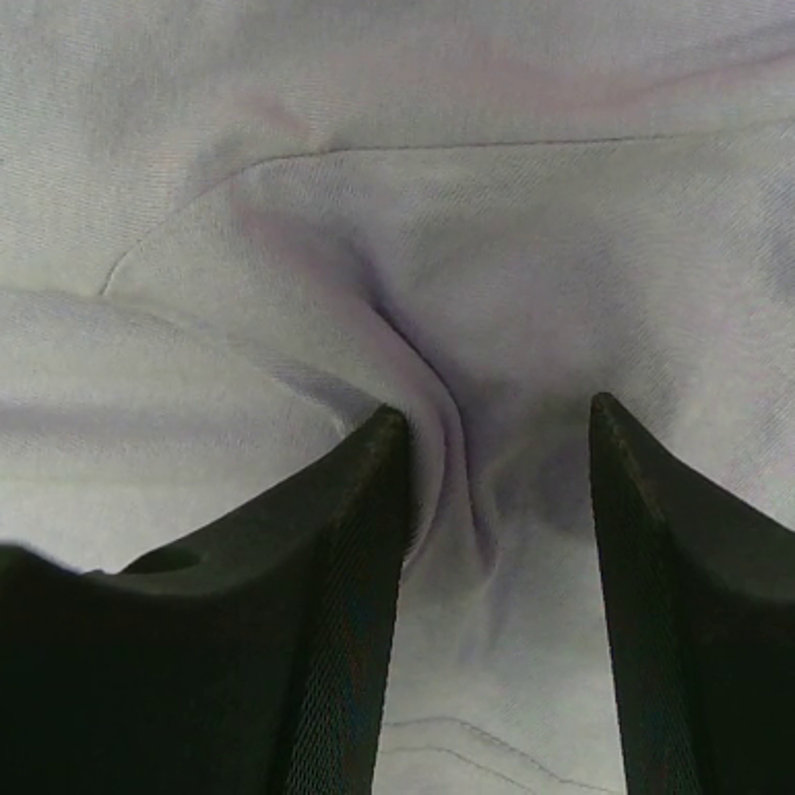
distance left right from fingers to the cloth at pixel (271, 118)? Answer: 4 cm to the left
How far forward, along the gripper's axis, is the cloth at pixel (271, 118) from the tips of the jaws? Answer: 3 cm
